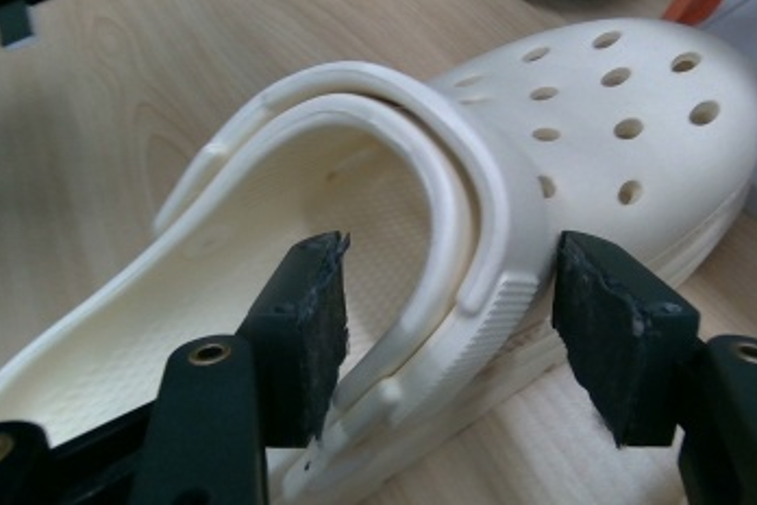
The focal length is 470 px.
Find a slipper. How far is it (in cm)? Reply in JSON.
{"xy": [590, 131], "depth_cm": 11.8}
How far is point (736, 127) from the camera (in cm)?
12.6
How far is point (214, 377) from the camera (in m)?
0.061
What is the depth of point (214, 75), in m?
0.260
